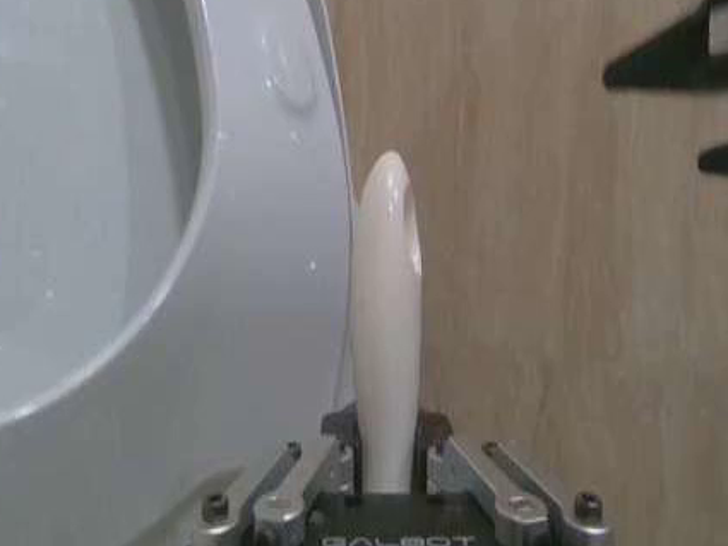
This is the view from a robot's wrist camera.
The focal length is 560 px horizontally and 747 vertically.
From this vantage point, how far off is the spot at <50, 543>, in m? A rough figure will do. 0.22m or so.
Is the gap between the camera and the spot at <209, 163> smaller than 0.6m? yes
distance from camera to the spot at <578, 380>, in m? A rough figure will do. Around 0.52m.
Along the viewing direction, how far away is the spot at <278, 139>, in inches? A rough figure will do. I'd say 11in.
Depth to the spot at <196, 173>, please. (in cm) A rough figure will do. 29cm or so.
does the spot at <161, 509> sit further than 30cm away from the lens no
